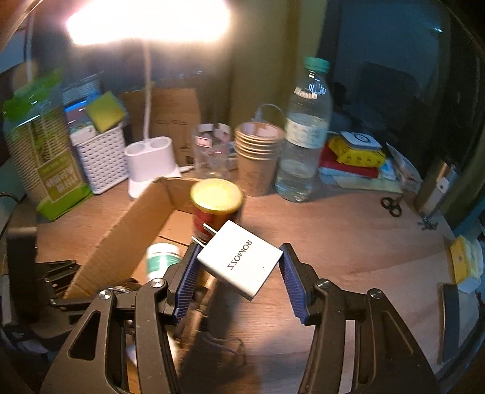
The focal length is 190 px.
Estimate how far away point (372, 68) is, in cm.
35.3
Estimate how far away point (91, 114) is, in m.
0.22
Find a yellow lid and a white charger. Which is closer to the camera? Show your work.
Yellow lid: pixel (214, 196), depth ≈ 20.1 cm
White charger: pixel (238, 257), depth ≈ 10.4 cm
Comparison: 10.4 < 20.1
Closer to the camera: white charger
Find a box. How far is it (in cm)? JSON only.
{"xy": [175, 114], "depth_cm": 29.9}
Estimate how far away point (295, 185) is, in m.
0.30
